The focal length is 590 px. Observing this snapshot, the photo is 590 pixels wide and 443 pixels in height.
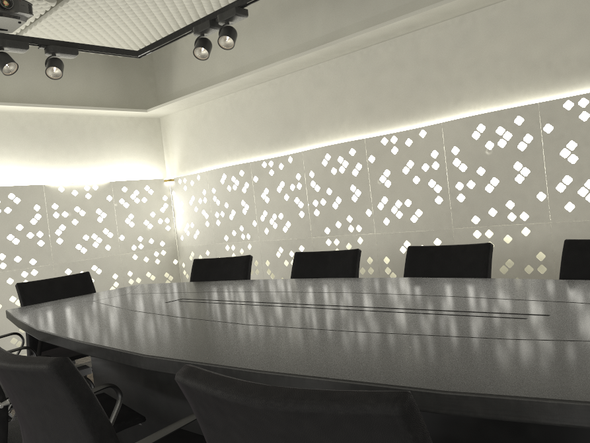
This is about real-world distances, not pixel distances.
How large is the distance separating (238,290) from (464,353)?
5.02ft

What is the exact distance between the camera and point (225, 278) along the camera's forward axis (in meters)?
3.38

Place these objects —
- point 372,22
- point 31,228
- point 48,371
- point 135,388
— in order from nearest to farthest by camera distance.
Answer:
point 48,371, point 135,388, point 372,22, point 31,228

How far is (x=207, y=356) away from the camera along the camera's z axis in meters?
1.41

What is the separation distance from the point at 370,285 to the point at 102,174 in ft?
12.2

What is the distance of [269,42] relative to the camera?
4.63 m

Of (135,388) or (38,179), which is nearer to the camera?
(135,388)

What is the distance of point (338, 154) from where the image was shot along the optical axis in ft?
13.5

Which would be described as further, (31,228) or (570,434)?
(31,228)

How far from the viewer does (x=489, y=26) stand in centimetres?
335

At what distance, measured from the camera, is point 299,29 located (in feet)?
14.4

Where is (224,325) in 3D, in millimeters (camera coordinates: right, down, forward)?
(-215, 317, 1792)

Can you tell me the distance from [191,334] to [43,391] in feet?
1.91

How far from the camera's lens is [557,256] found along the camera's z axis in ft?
10.3

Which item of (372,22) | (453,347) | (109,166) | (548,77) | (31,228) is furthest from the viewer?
(109,166)

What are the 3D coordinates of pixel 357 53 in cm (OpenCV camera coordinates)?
(43, -116, 403)

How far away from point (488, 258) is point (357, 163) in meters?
1.76

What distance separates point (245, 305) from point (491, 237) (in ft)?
6.07

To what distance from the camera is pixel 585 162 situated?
2.99 meters

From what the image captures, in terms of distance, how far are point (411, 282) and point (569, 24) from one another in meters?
1.81

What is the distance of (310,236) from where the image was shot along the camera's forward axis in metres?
4.41

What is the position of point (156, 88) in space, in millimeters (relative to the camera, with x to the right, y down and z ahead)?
(-1358, -1298, 5780)

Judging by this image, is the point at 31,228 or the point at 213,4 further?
the point at 31,228
